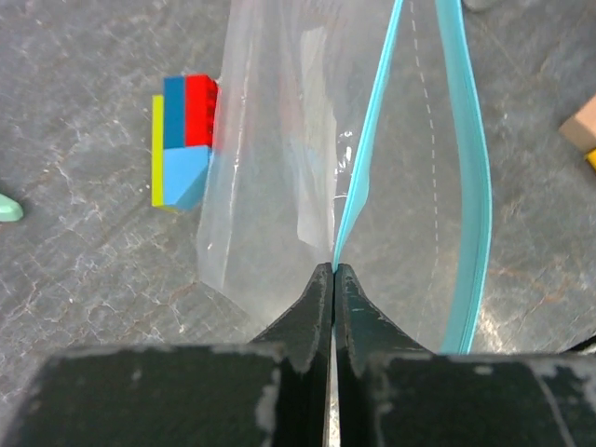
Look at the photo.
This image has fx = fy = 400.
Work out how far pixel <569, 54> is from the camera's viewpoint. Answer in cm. 32.9 cm
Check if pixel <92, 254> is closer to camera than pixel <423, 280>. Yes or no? no
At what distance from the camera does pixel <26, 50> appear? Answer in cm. 42.4 cm
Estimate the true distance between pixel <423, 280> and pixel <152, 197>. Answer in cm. 23.5 cm
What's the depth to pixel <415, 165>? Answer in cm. 34.1 cm
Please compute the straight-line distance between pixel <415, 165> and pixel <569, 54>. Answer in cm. 16.9 cm
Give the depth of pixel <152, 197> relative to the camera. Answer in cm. 34.7 cm
